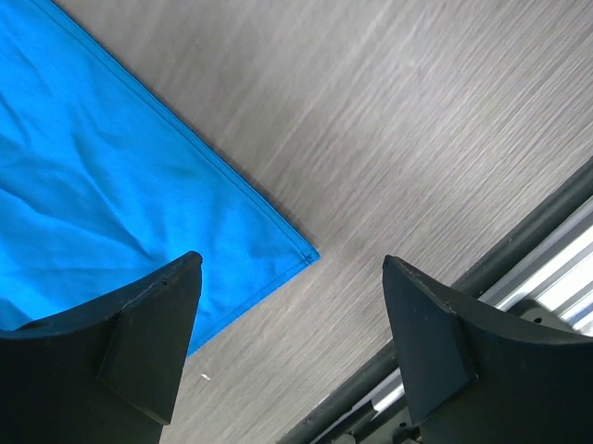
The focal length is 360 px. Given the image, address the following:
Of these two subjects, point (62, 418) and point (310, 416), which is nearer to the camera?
point (62, 418)

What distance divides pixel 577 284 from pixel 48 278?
0.363 meters

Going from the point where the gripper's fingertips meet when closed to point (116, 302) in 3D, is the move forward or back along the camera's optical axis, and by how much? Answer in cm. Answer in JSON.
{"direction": "back", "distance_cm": 5.6}

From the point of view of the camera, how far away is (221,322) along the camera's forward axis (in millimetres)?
255

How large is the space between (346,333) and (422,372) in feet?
0.555

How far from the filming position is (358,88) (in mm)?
191

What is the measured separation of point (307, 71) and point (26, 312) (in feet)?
0.784

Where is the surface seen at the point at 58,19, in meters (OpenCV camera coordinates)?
(-0.112, -0.094, 0.168)

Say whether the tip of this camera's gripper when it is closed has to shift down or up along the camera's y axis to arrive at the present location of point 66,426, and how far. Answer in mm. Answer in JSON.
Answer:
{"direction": "down", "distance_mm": 21}

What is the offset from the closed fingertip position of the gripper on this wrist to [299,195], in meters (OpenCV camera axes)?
(0.004, -0.033, 0.066)

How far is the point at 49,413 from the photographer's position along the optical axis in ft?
0.209

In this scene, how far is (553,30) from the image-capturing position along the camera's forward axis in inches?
7.21

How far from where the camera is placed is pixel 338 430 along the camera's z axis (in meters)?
0.326

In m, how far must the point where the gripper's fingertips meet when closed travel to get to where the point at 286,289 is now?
0.102

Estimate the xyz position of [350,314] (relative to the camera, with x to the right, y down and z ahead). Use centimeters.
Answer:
(3.8, 6.7, 26.1)

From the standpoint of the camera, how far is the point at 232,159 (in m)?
0.204

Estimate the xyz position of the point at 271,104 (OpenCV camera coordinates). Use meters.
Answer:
(-0.014, -0.062, 0.192)

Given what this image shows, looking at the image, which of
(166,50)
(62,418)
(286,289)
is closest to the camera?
(62,418)

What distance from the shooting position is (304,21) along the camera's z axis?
175 mm

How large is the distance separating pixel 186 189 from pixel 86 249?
0.253 ft

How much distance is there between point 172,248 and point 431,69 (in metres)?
0.180

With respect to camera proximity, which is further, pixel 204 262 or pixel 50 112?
pixel 204 262

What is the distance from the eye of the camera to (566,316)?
272mm

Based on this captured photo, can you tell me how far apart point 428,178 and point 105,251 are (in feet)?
0.664

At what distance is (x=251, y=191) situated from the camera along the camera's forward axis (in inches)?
8.31

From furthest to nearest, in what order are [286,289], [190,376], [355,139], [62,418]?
[190,376], [286,289], [355,139], [62,418]

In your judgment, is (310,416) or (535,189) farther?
(310,416)
